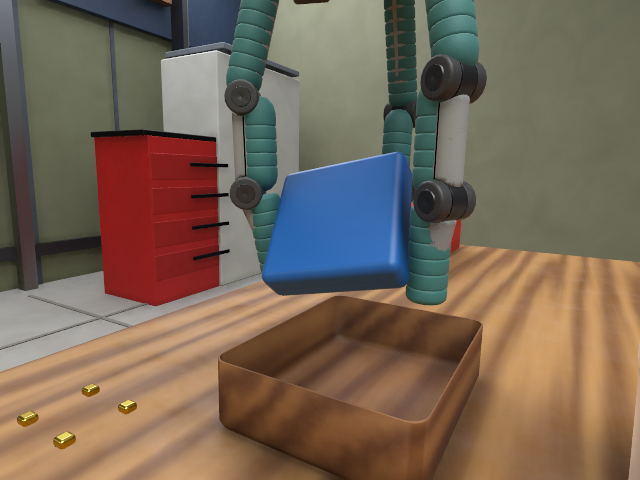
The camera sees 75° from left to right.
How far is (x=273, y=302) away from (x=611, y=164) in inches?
158.27

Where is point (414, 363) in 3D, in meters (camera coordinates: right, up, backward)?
(0.077, -0.101, -0.343)

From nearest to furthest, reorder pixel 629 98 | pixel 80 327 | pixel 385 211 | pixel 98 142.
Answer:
1. pixel 385 211
2. pixel 80 327
3. pixel 98 142
4. pixel 629 98

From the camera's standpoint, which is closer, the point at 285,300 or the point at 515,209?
the point at 285,300

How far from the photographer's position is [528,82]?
12.374 feet

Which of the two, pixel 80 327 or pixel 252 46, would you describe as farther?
pixel 80 327

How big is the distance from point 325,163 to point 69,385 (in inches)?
185.85

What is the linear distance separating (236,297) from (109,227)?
303.5cm

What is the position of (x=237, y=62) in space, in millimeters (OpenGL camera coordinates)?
(-36, 77, -181)

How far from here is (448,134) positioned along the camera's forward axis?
0.144 metres

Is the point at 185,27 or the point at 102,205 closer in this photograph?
the point at 102,205

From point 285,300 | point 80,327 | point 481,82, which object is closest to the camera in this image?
point 481,82

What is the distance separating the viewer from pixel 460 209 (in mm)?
148

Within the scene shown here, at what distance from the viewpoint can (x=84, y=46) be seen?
3.671 meters

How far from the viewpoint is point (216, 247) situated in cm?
348.7

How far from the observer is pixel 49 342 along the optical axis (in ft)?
7.760

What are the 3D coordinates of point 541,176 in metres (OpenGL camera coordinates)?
(2.022, 0.580, -3.818)

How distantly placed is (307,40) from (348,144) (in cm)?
130.6

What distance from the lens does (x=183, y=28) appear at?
4.144 metres

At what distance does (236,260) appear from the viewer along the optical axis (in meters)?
3.689

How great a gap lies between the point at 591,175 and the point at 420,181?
4.211 m

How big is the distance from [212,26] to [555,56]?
359.2cm

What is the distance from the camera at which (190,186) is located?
3184 mm
